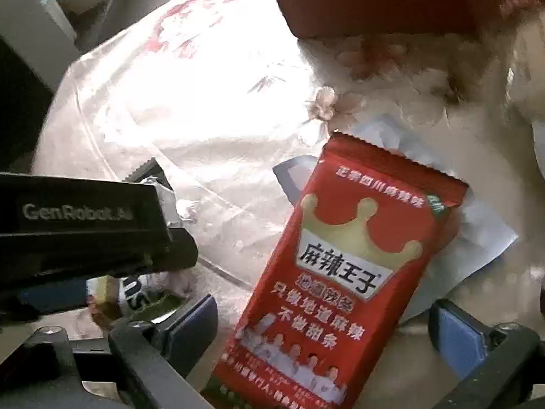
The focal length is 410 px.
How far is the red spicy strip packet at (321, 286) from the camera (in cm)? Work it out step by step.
Physical span ≈ 5.3 cm
Edge pixels: (269, 260), (396, 323)
Span in pixels = sqrt((396 - 269)^2 + (323 - 260)^2) = 142 px
Distance from the camera = focal length * physical span / span in pixels = 410 * 5.3 / 142 = 15.3 cm
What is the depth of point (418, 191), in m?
0.144
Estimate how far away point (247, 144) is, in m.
0.208
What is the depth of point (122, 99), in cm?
25.3
